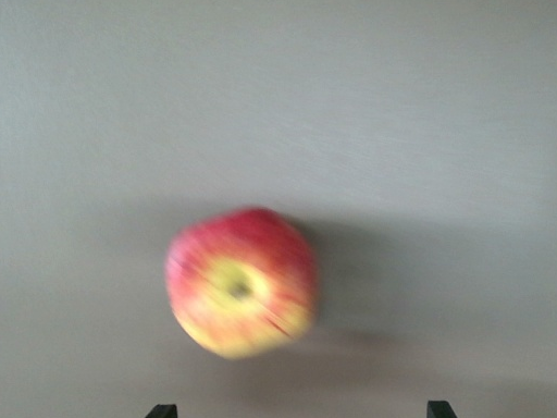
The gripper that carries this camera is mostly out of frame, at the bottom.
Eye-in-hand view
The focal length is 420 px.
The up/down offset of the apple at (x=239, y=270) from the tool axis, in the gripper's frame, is 0.053 m up.
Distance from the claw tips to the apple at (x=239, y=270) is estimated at 0.064 m.
